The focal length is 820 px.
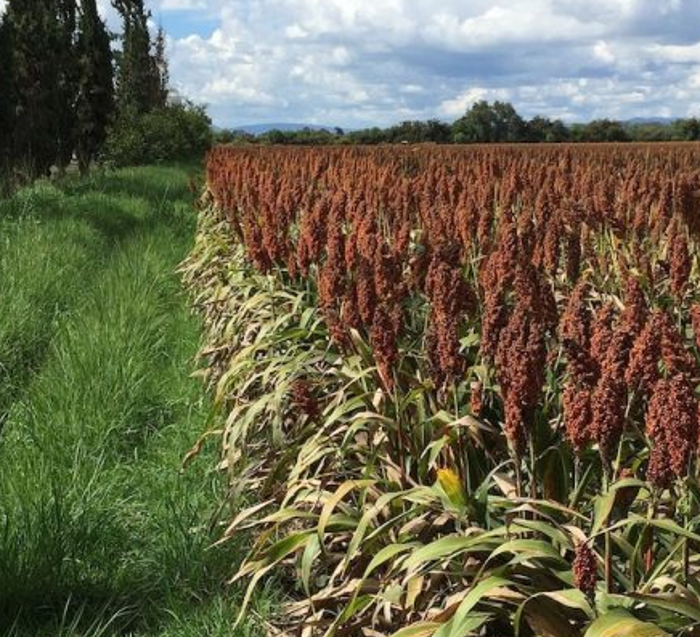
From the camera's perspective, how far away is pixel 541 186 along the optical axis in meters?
6.89

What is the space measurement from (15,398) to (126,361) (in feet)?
2.41

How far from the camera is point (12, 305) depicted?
6372mm

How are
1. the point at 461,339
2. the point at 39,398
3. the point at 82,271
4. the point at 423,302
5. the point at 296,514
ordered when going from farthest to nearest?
the point at 82,271, the point at 39,398, the point at 423,302, the point at 461,339, the point at 296,514

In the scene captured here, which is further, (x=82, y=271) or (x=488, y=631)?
(x=82, y=271)

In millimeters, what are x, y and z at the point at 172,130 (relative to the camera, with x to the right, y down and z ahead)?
(-7825, -8308, 35474)

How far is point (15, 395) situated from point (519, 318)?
416 centimetres

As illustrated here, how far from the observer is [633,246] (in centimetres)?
465

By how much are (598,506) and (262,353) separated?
275 cm

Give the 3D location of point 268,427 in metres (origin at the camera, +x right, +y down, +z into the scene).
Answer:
(-0.39, 0.52, 3.99)

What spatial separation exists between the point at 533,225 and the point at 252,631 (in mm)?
2609

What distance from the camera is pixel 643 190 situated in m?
6.07

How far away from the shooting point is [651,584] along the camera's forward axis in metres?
1.90

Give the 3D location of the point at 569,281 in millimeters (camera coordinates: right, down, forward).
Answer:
(984, -170, 3683)

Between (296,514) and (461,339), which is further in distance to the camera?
(461,339)

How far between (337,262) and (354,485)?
106cm

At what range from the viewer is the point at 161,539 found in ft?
10.9

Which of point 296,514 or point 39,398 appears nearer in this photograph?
point 296,514

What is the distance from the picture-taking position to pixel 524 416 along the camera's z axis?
6.67 ft

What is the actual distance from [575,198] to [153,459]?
355cm

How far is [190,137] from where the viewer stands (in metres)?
38.4

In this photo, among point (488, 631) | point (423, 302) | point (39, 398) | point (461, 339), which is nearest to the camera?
point (488, 631)

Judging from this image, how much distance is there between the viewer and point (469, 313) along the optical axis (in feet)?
11.6
